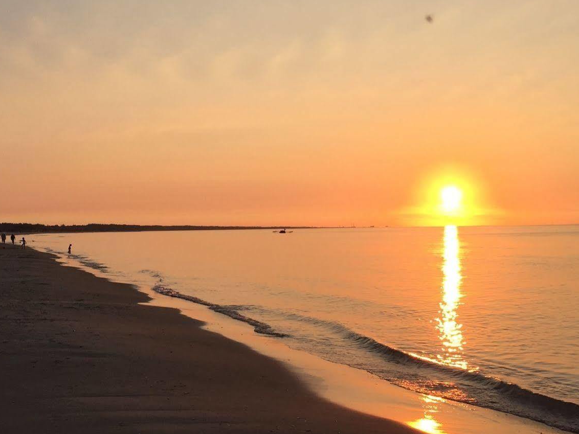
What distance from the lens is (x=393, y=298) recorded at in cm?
3649

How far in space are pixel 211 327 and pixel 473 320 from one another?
12.5 meters

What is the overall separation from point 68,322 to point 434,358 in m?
11.5

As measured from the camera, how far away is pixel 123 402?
9727 millimetres

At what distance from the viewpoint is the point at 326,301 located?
34384mm

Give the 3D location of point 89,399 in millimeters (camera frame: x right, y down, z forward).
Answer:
(-3377, 3089, 9654)

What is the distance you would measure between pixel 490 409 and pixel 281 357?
6155 mm

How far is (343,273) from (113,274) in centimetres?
2072

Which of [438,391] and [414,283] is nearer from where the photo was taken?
[438,391]

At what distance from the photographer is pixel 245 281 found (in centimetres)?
4718

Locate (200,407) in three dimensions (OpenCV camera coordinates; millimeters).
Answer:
(-1542, 3298, 10043)

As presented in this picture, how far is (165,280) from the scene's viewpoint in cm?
4584

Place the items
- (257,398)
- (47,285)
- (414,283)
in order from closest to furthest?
(257,398)
(47,285)
(414,283)

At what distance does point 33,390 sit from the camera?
9835 millimetres

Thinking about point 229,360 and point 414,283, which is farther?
point 414,283

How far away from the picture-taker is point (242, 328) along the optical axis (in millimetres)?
23243

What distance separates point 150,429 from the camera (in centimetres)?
843

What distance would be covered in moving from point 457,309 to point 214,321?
13.9 metres

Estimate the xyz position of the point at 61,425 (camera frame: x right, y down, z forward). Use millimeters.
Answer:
(-3270, 3005, 8159)

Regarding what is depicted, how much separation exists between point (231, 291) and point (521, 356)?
22.5 m

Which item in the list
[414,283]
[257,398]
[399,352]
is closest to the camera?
[257,398]

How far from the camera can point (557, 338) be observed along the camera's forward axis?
2331 centimetres
